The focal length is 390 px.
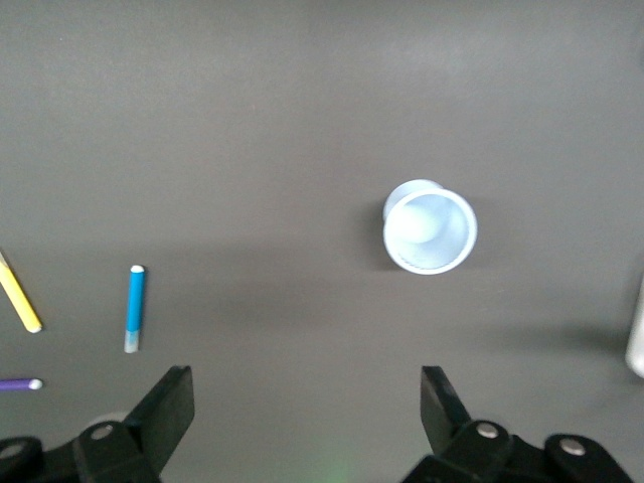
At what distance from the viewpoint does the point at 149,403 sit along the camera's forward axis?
122 millimetres

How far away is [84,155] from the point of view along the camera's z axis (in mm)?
492

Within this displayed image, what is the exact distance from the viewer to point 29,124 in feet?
1.59

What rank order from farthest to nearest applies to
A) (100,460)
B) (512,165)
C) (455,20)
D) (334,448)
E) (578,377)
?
(334,448)
(578,377)
(512,165)
(455,20)
(100,460)

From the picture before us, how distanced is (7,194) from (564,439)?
2.119 ft

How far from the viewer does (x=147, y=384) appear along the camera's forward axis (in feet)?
1.92

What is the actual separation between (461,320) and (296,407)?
272 mm

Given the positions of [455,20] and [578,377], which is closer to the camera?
[455,20]

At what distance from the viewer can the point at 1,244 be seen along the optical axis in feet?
1.75

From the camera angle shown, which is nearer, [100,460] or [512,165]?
[100,460]

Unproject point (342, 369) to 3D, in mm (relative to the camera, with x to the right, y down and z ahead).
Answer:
(26, 181, 557)

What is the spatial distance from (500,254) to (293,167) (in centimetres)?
28.5

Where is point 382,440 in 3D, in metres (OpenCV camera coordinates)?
(0.088, 0.299, 0.587)

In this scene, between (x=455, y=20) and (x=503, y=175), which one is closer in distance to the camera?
(x=455, y=20)

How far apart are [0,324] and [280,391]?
42.4cm

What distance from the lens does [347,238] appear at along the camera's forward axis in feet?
1.65

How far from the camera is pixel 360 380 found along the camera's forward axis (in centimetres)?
56.0

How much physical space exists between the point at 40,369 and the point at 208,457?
29.0 cm

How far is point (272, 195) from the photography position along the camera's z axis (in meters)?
0.49

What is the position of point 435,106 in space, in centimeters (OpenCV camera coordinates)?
(12.9, -16.0, 45.3)

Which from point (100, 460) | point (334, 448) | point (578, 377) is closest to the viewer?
point (100, 460)

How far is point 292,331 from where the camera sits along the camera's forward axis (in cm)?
54.4

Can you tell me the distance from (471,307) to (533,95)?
10.66 inches
